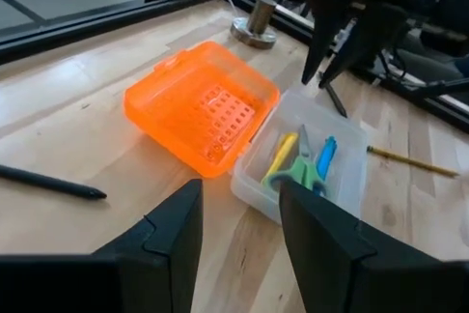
Query: How far are you from the orange lid? Measure from the fingertips.
Result: Roughly 30.7 cm.
Query: teleop check: sideways distance from claw to the yellow pen at [287, 143]?
Result: Looks like 7.7 cm right.
Query: How far is the green-handled scissors from my fingertips?
Result: About 25.9 cm from the green-handled scissors.
Query: What's the remaining forward stroke to the yellow pen at [287, 143]?
Result: Approximately 27.4 cm.
Query: what depth is the yellow pencil at [385, 154] at
Result: I'd estimate 48.1 cm.
